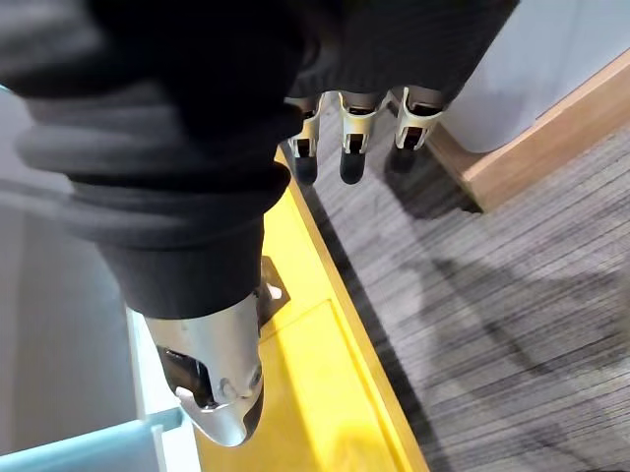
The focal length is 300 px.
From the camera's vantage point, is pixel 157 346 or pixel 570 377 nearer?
pixel 157 346

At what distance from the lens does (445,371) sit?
57.4 centimetres

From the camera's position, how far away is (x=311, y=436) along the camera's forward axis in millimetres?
466

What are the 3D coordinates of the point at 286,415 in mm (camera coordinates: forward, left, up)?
(500, 35, -284)

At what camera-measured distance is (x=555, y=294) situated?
0.491 metres

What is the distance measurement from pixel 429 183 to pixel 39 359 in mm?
1109

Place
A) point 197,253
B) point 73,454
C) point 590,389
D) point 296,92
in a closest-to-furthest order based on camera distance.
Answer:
point 197,253 → point 296,92 → point 590,389 → point 73,454

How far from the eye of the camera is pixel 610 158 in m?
0.472

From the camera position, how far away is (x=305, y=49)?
0.055 m

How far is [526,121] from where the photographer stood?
39.3 centimetres

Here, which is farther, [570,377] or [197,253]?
[570,377]

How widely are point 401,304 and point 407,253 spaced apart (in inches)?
4.42

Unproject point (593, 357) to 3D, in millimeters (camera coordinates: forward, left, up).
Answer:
(451, -435, -171)

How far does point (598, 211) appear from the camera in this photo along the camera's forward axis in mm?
473

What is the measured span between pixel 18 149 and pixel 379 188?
0.717 m

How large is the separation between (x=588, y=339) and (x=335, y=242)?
0.507m

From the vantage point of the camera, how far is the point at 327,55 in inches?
2.39

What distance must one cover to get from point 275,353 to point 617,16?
0.627m

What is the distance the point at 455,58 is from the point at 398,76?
14mm

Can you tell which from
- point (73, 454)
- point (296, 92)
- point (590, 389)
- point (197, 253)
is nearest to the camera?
point (197, 253)

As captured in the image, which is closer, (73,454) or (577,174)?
(577,174)

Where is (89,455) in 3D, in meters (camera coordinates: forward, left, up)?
(0.766, 0.571, -0.547)

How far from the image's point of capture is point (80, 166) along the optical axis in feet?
0.148
